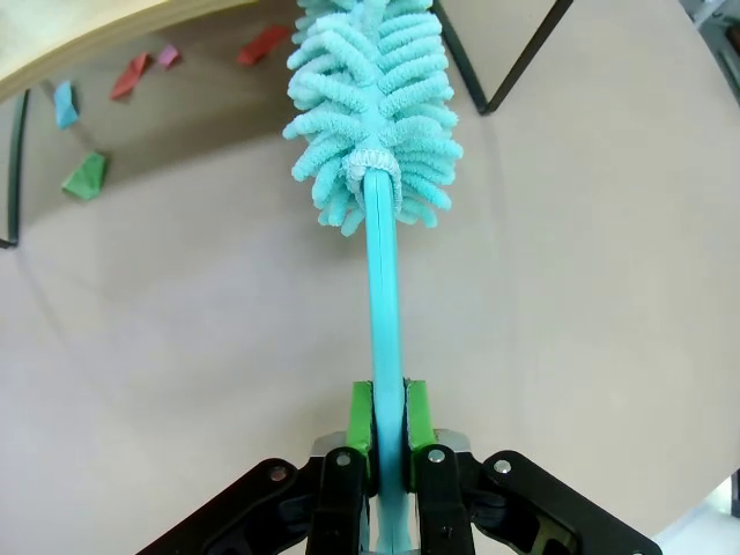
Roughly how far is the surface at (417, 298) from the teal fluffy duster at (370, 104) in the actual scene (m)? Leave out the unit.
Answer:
0.167
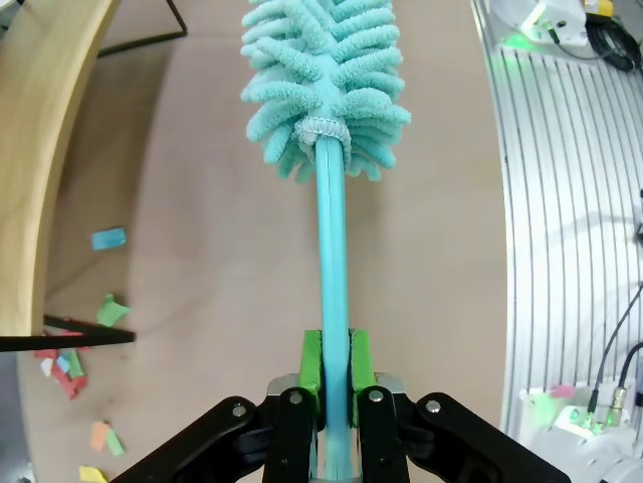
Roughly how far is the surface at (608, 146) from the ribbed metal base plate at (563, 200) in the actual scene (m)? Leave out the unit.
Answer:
0.179
